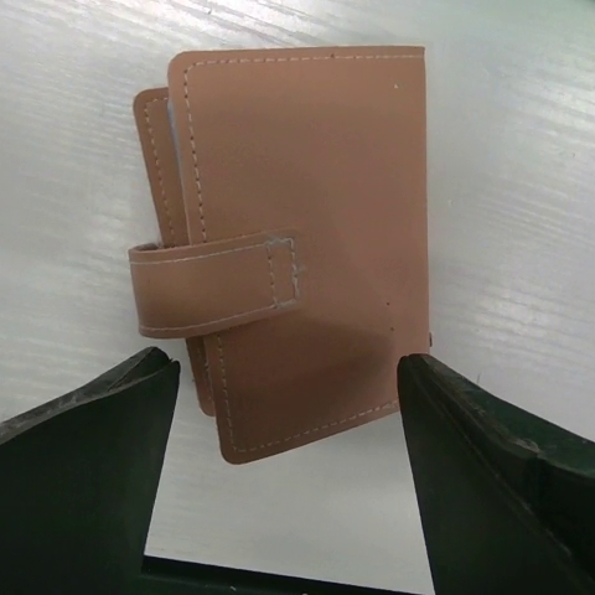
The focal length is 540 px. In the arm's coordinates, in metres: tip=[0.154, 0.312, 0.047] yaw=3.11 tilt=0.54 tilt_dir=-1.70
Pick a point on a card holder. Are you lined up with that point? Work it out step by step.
Card holder: pixel (278, 278)
Spot straight below the gripper: (285, 360)
Error right in the picture ~ -0.002 m
Error up in the picture ~ 0.027 m
Picture right, in the arm's axes = (cos(yaw), sin(yaw)) = (cos(3.11), sin(3.11)) = (-1.000, 0.032)
Picture up, in the arm's axes = (-sin(yaw), cos(yaw)) = (-0.032, -1.000)
Move = error right * picture right + error up * picture up = -0.002 * (-1.000, 0.032) + 0.027 * (-0.032, -1.000) = (0.001, -0.027) m
Goal = tip + move = (0.154, 0.312) + (0.001, -0.027) = (0.155, 0.285) m
Length of the move = sqrt(0.001**2 + (-0.027)**2) = 0.027 m
Lined up (within 0.02 m)? 0.027 >= 0.02, so no
